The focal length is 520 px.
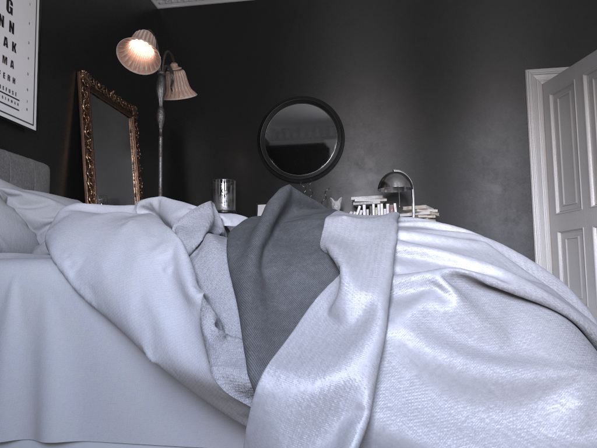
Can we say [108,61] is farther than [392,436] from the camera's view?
Yes

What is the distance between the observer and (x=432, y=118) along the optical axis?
5265 mm

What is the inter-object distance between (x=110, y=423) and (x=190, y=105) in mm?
4635

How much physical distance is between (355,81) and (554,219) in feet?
7.87

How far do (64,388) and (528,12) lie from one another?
5.47 m

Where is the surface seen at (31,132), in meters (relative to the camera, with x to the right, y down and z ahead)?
(-1.84, -0.70, 3.57)

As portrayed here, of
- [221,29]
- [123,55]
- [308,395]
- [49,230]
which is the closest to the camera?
[308,395]

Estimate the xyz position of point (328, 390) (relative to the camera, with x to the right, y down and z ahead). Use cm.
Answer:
(6, 32, 106)

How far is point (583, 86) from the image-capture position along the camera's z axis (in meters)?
4.52

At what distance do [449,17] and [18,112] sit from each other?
13.7ft

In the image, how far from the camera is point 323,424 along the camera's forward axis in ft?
3.48

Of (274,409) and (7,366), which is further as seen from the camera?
(7,366)

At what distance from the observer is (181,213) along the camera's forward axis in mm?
1742

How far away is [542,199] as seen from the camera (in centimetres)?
505

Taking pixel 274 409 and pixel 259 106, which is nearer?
pixel 274 409

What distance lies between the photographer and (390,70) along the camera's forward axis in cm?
537

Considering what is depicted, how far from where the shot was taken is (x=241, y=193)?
216 inches

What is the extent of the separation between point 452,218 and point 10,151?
3.87m

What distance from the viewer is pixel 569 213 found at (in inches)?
186

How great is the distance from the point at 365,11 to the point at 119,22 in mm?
2488

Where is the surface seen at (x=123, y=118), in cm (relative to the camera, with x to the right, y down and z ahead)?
(-164, -108, 484)

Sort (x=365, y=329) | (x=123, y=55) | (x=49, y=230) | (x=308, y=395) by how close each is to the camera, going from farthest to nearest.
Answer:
(x=123, y=55) → (x=49, y=230) → (x=365, y=329) → (x=308, y=395)

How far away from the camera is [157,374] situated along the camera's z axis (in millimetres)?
1486
